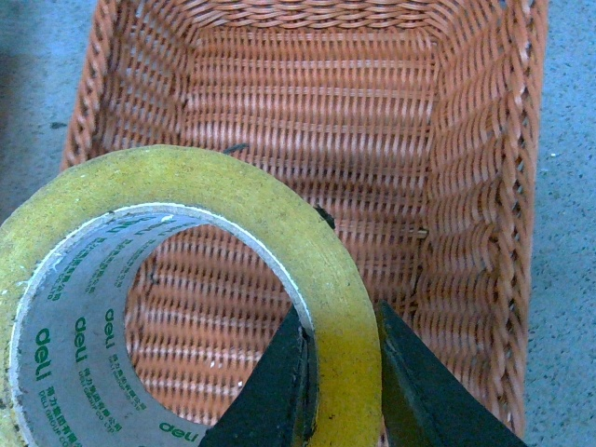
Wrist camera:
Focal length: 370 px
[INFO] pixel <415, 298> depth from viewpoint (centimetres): 21.7
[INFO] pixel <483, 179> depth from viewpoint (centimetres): 18.5
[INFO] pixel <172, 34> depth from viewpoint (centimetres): 25.1
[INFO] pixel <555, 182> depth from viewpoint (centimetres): 22.6
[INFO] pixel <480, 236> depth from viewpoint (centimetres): 18.0
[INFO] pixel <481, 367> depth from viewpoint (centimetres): 16.9
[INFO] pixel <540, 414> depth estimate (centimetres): 20.7
